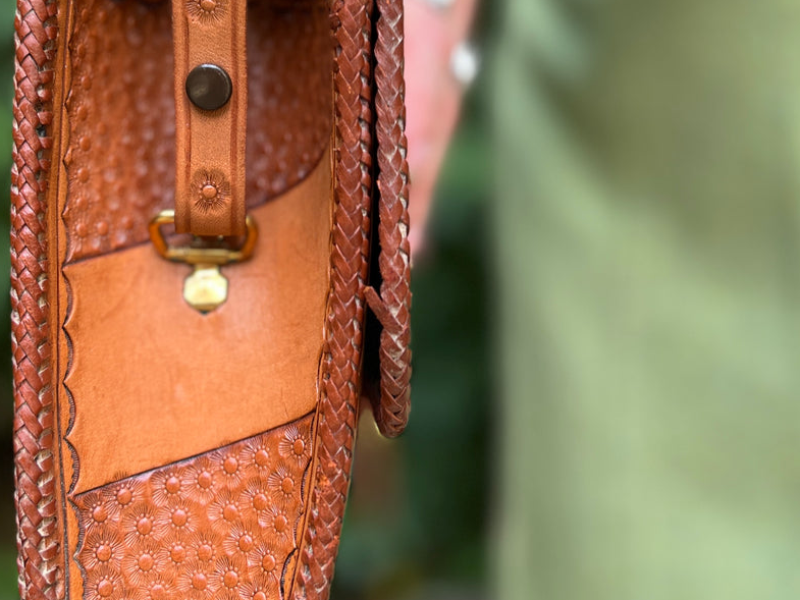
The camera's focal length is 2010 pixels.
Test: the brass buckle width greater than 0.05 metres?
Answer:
No.
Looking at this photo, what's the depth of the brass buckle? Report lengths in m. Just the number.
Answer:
0.555
